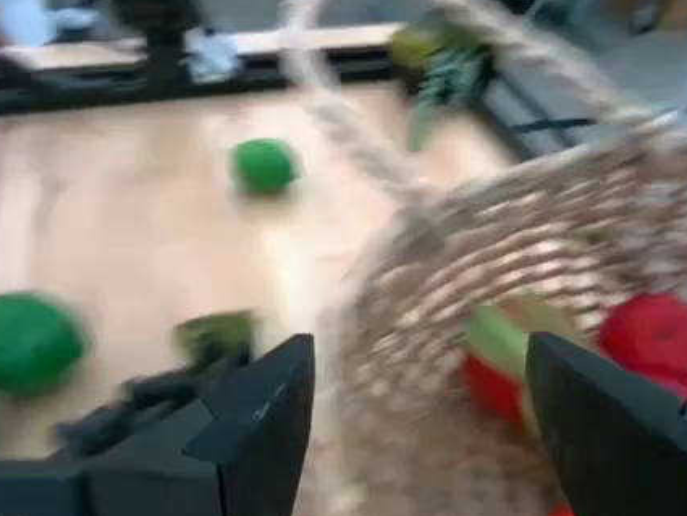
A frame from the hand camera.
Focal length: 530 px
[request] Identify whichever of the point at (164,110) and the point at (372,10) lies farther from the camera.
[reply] That would be the point at (372,10).
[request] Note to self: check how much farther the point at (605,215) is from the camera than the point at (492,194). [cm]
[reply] The gap is 7.4 cm.
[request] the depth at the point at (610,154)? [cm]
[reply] 21.9 cm or so.
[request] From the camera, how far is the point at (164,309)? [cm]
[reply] It's 42.3 cm away.
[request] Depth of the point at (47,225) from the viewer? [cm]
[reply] It's 48.5 cm away.
